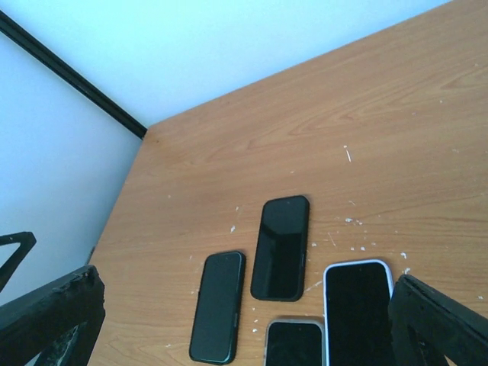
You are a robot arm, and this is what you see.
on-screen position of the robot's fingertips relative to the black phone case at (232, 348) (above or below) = above
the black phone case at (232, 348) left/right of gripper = left
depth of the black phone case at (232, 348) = 15.0 in
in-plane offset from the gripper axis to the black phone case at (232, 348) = left 0.7 in, down 11.6 in
